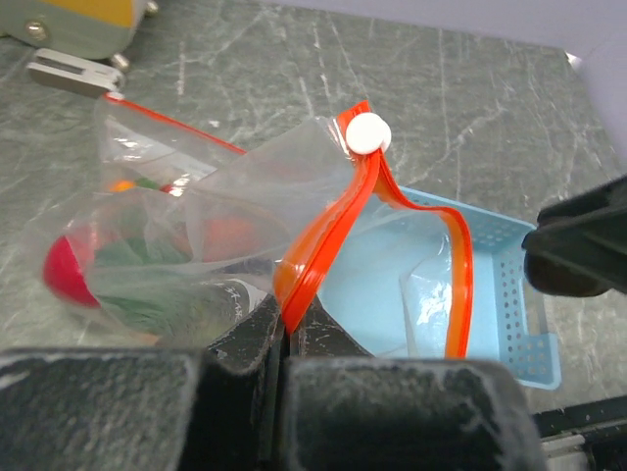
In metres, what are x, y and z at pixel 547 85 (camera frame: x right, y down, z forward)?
(0.487, -0.315, 0.787)

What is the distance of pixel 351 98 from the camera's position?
0.624 m

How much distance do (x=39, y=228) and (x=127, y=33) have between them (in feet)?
0.819

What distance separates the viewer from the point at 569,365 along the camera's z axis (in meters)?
0.533

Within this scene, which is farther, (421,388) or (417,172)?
(417,172)

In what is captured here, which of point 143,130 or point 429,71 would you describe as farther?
point 429,71

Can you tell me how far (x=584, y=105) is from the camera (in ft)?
2.610

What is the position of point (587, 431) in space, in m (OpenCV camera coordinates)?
(0.364, 0.256, 0.503)

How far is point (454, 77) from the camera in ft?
2.351

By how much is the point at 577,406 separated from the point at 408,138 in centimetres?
45.3

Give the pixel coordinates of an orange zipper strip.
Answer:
(329, 231)

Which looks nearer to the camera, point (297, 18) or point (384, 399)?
point (384, 399)

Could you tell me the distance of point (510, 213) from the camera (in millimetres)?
617

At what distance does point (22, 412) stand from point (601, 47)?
3.716 ft

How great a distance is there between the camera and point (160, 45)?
564mm

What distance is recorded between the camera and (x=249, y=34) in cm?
62.0

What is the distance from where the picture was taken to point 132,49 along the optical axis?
1.801ft

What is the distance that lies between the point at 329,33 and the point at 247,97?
22.3cm
